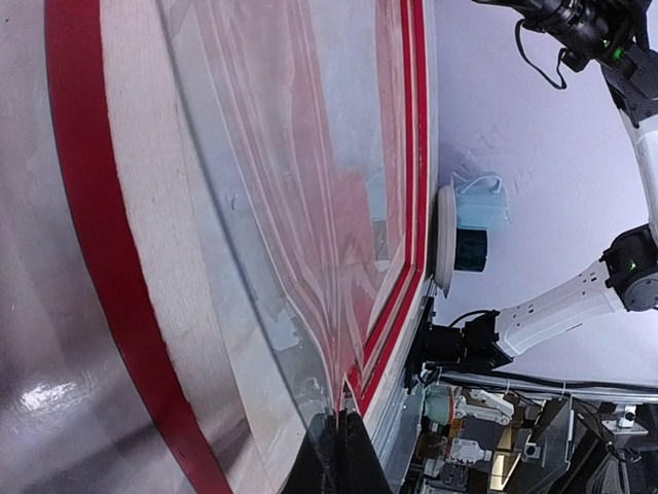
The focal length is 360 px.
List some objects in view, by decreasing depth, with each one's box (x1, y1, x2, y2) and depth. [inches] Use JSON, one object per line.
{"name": "light blue cup", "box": [455, 172, 508, 231], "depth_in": 22.8}
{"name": "white plate", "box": [435, 179, 456, 297], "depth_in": 21.7}

